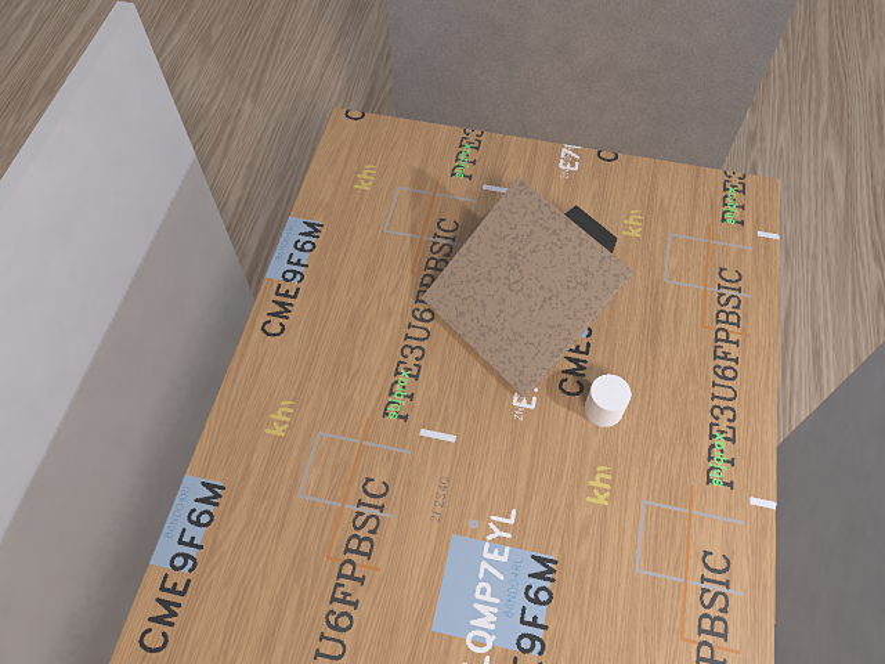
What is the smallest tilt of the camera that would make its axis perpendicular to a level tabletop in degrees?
30
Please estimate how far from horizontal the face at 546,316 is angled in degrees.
34
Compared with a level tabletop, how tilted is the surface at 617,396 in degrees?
0
